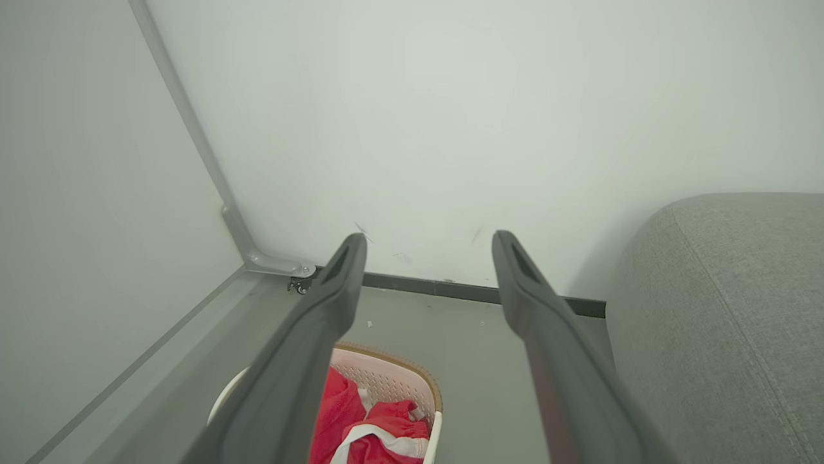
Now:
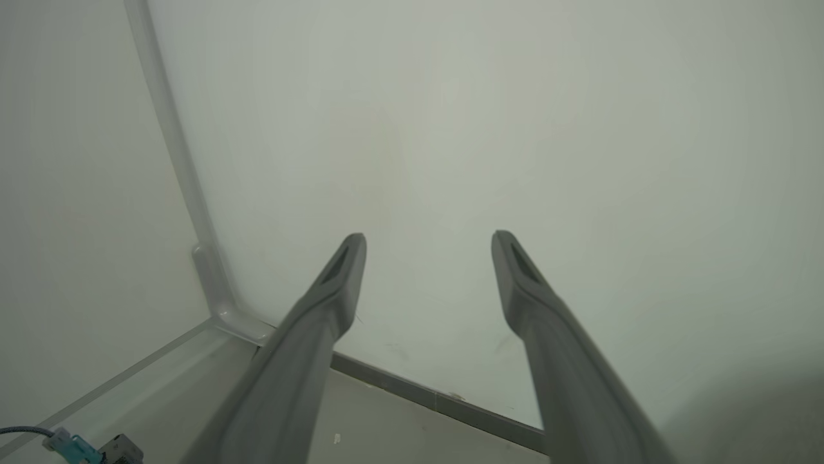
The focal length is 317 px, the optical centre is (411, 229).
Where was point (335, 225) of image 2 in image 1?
[339, 168]
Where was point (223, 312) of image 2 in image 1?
[254, 257]
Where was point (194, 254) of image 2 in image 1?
[223, 213]
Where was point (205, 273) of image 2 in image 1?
[231, 228]
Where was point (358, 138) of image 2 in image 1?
[351, 97]
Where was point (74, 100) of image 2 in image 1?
[100, 96]
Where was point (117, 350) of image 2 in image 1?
[182, 297]
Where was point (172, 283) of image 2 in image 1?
[209, 239]
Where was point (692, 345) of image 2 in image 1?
[596, 209]
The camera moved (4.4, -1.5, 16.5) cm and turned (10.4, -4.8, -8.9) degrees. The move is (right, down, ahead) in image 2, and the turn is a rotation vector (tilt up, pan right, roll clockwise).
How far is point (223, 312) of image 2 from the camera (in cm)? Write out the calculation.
Same point in image 1: (254, 257)
Lens distortion: small
Without the rotation = (254, 257) rotated by (-10.4, 4.8, 8.9) degrees = (275, 291)
Parallax in x = 275 - 223 = 52 px
Pixels from centre = 275 - 411 = -136 px
Depth = (focal length × move right - pixels from centre × move ahead) / parallax = (317 × 4.4 - (-136) × 16.5) / 52 = (1394.8 - (-2244)) / 52 = 3638.8 / 52 = 70.0 cm
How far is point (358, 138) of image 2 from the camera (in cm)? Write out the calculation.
Same point in image 1: (351, 97)
Lens distortion: small
Without the rotation = (351, 97) rotated by (-10.4, 4.8, 8.9) degrees = (396, 156)
Parallax in x = 396 - 358 = 38 px
Pixels from centre = 396 - 411 = -15 px
Depth = (focal length × move right - pixels from centre × move ahead) / parallax = (317 × 4.4 - (-15) × 16.5) / 38 = (1394.8 - (-247.5)) / 38 = 1642.3 / 38 = 43.2 cm
